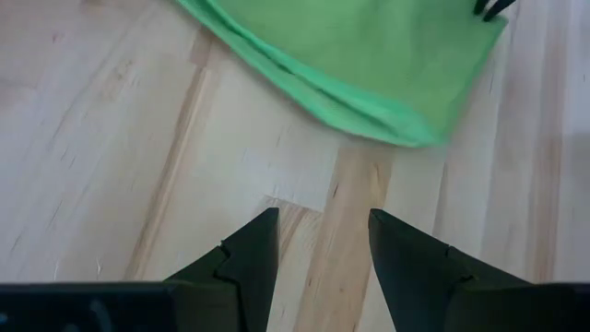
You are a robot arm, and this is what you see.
**Question:** In order to align with the green towel located at <375, 61>, should the arm translate left or right?
A. right
B. left
**Answer:** A. right

**Question:** Measure how far the green towel located at <375, 61> sits above or below the gripper's centerline in the wrist view.
A. 2.2 inches down
B. 2.2 inches up
**Answer:** B. 2.2 inches up

**Question:** Tell me how far into the scene the green towel located at <375, 61> sits, measured from the camera.
A. 8.7 inches
B. 41.9 inches
C. 91.8 inches
D. 19.1 inches
**Answer:** A. 8.7 inches

